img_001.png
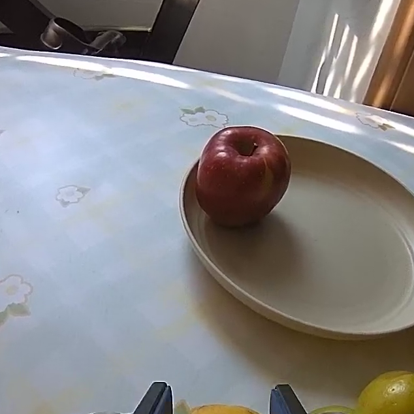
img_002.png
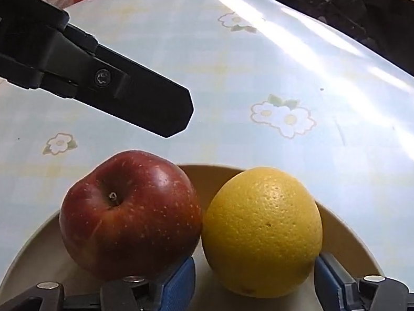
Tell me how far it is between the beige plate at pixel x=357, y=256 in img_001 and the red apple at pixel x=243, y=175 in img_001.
~10.6 cm.

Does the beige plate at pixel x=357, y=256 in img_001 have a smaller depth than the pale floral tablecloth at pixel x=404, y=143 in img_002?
No.

